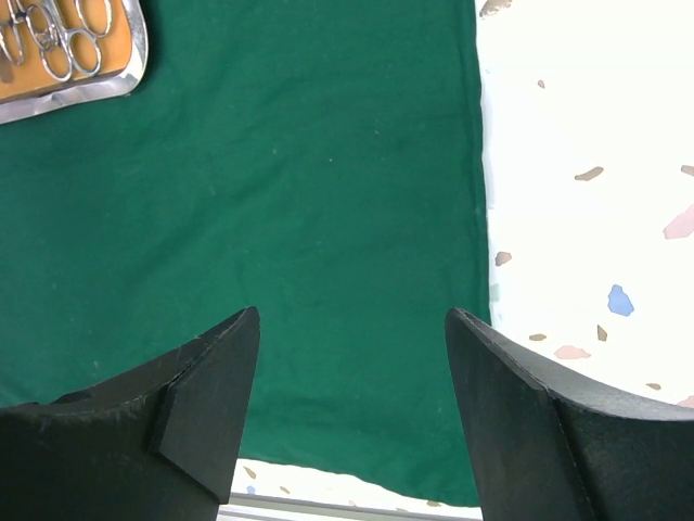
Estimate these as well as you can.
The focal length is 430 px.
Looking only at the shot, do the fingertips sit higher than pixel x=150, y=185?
No.
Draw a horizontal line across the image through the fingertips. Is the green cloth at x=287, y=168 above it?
Yes.
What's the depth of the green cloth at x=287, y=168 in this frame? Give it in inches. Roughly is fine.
11 inches.
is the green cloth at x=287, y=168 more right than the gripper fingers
No.
